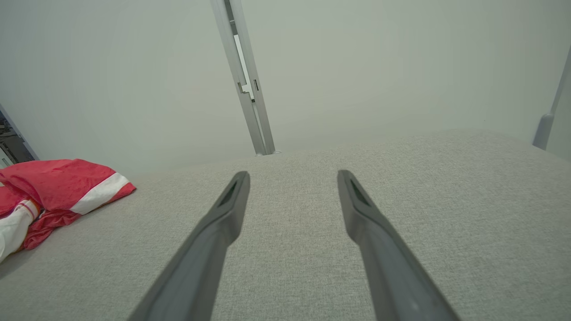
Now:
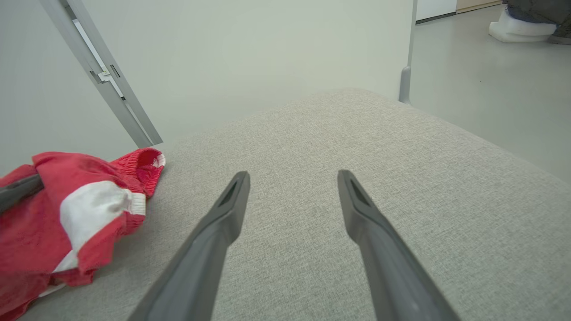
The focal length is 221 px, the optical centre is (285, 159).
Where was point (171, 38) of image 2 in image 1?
[307, 61]
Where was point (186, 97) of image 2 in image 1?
[304, 114]
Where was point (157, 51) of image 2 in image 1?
[292, 72]
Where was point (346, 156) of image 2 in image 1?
[509, 209]
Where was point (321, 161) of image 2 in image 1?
[478, 208]
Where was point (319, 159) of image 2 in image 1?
[474, 205]
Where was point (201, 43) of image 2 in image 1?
[330, 68]
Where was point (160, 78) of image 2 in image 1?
[288, 94]
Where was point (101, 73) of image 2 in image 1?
[244, 85]
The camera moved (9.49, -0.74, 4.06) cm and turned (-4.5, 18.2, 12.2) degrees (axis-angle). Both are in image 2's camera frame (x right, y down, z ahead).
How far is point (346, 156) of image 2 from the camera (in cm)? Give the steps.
Same point in image 1: (509, 209)
Lens distortion: too large to triangulate
Depth by eye: about 27.5 cm
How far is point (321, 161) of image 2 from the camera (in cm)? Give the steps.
Same point in image 1: (478, 208)
Lens distortion: small
With the camera's turn undone = (478, 208) rotated by (4.5, -18.2, -12.2) degrees = (381, 156)
Disparity in x = 381 - 321 = 60 px
Pixels from centre = 381 - 285 = 96 px
Depth = (focal length * move right - pixels from centre * move ahead) / disparity = (221 * 9.49 - 96 * 4.06) / 60 = (2097.29 - 389.76) / 60 = 1707.53 / 60 = 28.5 cm
